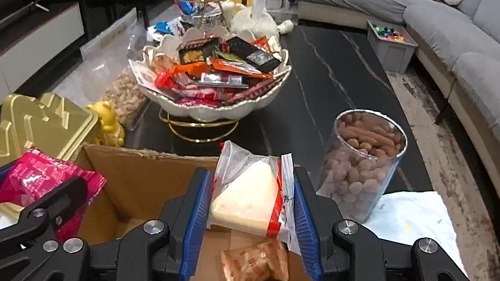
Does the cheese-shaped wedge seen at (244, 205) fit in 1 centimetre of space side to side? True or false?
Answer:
False.
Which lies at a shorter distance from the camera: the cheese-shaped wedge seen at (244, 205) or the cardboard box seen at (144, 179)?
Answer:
The cheese-shaped wedge.
